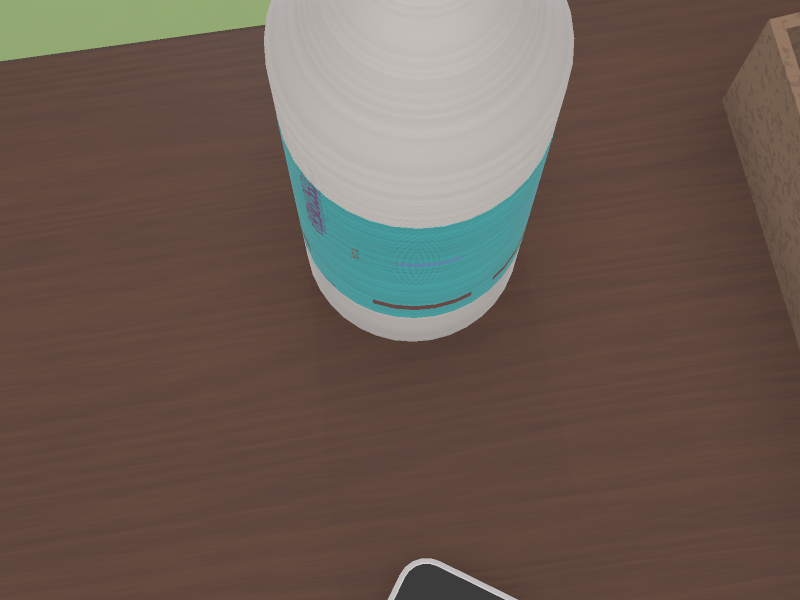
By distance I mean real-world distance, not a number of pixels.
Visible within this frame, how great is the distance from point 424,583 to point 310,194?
0.165m

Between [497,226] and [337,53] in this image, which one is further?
[497,226]

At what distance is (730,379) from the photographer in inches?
21.89

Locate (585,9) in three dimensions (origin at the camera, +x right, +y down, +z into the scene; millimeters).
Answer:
(69, -108, 587)

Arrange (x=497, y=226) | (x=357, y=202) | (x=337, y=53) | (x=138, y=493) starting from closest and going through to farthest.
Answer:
1. (x=337, y=53)
2. (x=357, y=202)
3. (x=497, y=226)
4. (x=138, y=493)

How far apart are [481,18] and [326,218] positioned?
11.2 centimetres

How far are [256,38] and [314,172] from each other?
0.646 feet

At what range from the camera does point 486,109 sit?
361mm

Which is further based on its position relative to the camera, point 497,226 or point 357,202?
point 497,226

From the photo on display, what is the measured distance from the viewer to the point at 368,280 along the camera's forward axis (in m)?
0.480

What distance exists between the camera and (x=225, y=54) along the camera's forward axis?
1.912 ft

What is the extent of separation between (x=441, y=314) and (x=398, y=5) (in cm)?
20.4

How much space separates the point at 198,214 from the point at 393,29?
24.5 cm

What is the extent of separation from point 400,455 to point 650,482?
87 mm

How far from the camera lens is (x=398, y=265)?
0.452m

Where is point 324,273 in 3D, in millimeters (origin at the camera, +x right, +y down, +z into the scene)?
(-25, -9, 517)

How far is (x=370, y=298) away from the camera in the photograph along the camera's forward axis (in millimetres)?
504

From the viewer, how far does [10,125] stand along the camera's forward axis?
0.577 m

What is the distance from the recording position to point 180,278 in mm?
564

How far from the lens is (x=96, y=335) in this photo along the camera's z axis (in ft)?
1.834

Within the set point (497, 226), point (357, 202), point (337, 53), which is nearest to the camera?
point (337, 53)

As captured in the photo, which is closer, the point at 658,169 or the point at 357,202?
the point at 357,202

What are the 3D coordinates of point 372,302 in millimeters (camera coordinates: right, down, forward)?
(-9, 1, 508)
